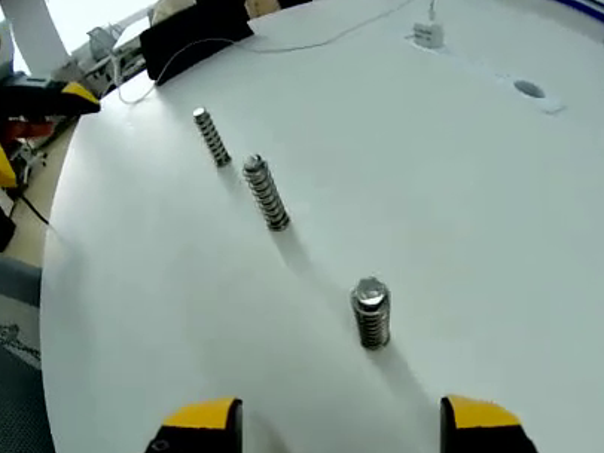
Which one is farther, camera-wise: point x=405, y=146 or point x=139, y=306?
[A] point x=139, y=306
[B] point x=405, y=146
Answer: [B]
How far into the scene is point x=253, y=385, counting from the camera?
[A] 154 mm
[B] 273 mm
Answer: [A]
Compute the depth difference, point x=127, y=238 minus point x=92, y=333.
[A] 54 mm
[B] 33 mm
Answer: [A]
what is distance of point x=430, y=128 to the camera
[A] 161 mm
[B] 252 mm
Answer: [B]
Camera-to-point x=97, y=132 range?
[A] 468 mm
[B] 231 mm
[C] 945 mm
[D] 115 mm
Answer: [A]
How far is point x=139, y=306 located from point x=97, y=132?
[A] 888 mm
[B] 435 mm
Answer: [B]
